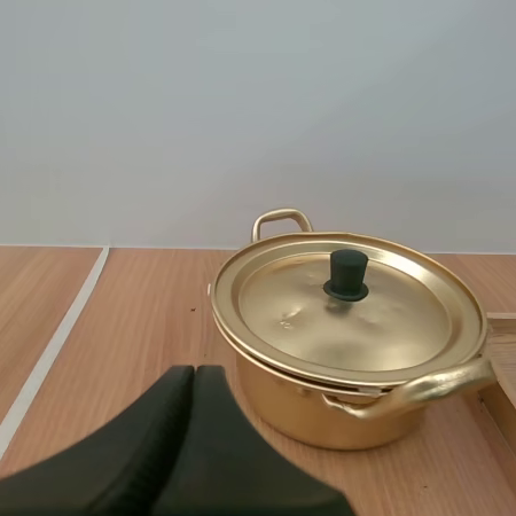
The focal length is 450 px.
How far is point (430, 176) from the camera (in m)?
0.458
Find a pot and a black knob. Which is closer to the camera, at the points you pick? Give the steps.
Pot: pixel (351, 345), depth ~ 24.8 cm
Black knob: pixel (348, 274), depth ~ 27.3 cm
Comparison: 24.8 < 27.3
Closer to the camera: pot
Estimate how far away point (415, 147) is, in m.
0.443
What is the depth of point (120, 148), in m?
0.447
